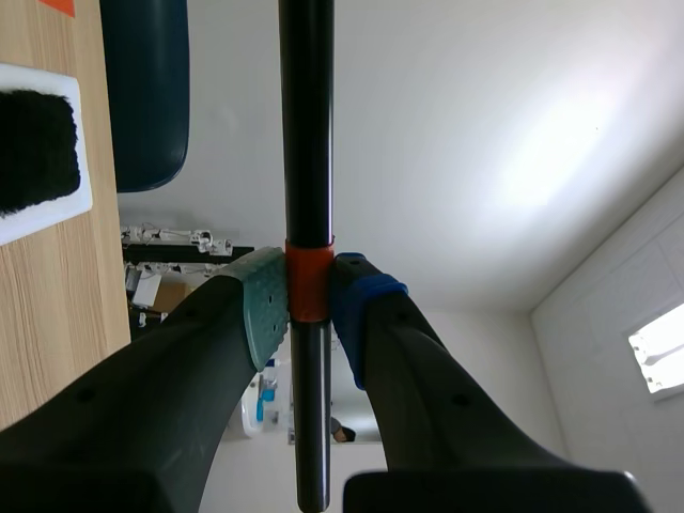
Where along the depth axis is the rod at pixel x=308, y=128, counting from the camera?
Somewhere near 10.4cm.
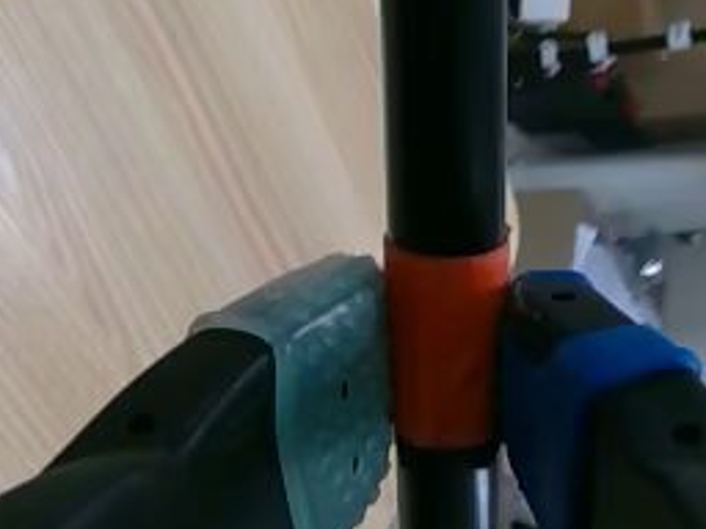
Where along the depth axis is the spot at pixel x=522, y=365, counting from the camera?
Somewhere near 10.6cm.
